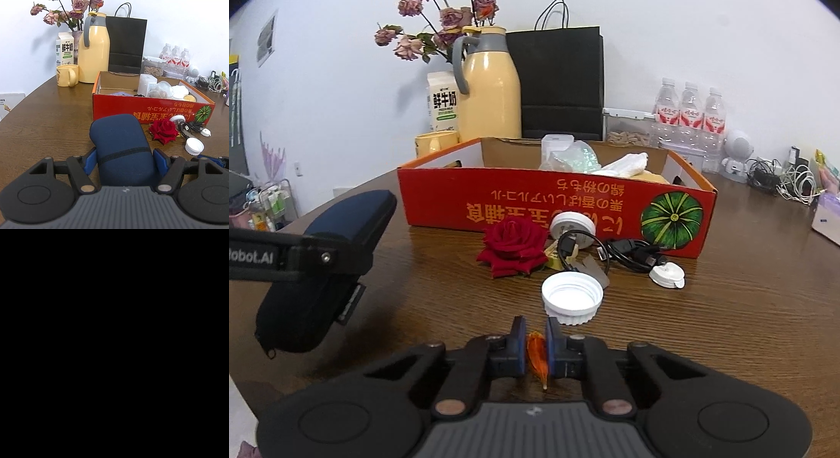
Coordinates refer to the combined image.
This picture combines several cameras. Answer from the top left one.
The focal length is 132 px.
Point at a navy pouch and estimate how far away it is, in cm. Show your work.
Position in the image: (120, 141)
Edges: (96, 158), (149, 146)
Span in the image = √((149 - 96)² + (158 - 146)²) = 54 px
Actual span ≈ 6.1 cm
Distance = focal length · actual span / span in the image = 132 · 6.1 / 54 = 14.9 cm
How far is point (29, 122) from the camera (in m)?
0.265
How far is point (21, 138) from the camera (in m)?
0.217
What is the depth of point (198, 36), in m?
0.665
